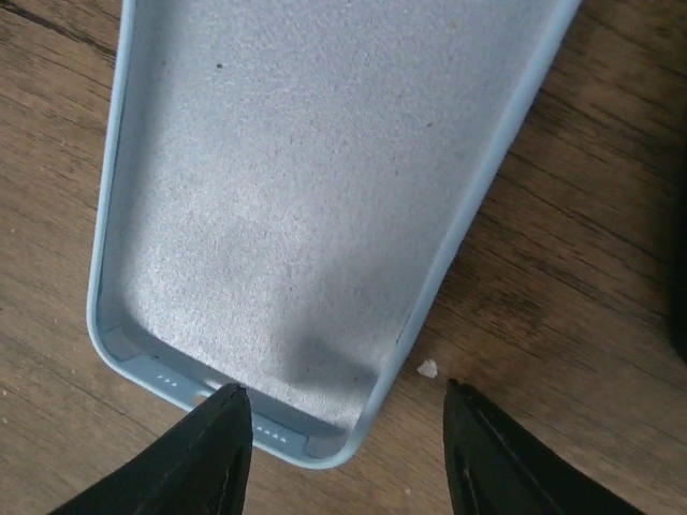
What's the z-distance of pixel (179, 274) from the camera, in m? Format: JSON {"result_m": 0.110}
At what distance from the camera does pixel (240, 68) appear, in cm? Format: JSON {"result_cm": 8.9}
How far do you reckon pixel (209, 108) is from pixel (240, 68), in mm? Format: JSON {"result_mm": 12}
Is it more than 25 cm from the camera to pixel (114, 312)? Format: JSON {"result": false}
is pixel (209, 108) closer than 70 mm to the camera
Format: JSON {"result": false}
